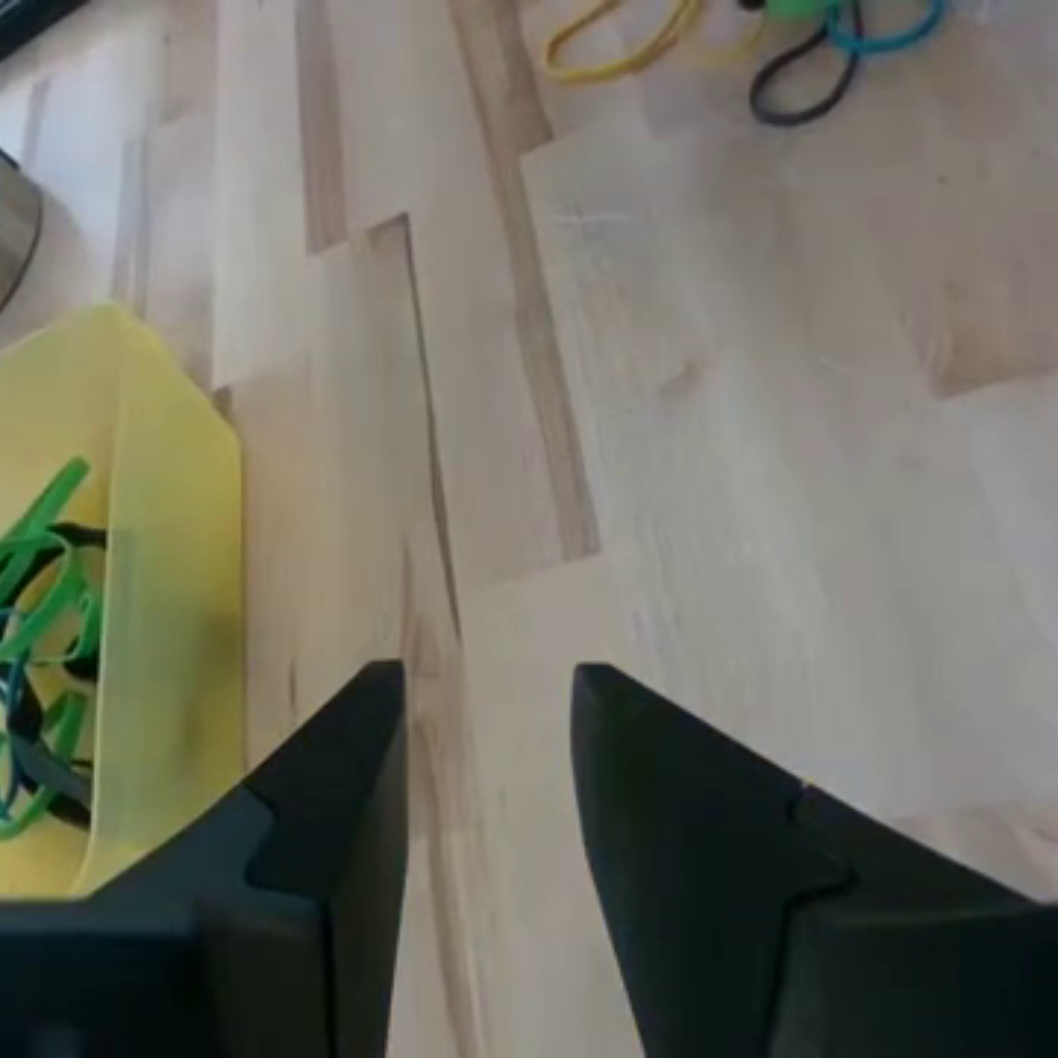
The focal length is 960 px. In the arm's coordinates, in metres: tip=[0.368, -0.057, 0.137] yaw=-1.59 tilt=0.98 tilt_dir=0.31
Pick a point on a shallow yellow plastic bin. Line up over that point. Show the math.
Shallow yellow plastic bin: pixel (86, 395)
Where the gripper would land: (712, 906)
Gap right in the picture ≈ -0.180 m
Gap up in the picture ≈ 0.181 m
Picture right, in the arm's axes = (cos(yaw), sin(yaw)) = (cos(-1.59), sin(-1.59)) = (-0.019, -1.000)
Picture up, in the arm's axes = (-sin(yaw), cos(yaw)) = (1.000, -0.019)
Move = gap right × picture right + gap up × picture up = -0.180 × (-0.019, -1.000) + 0.181 × (1.000, -0.019) = (0.184, 0.177) m
New position = tip + move = (0.368, -0.057) + (0.184, 0.177) = (0.552, 0.120) m
Distance to move = √(0.184² + 0.177²) = 0.255 m
Lined up to begin with (within 0.02 m)? 0.255 ≥ 0.02, so no
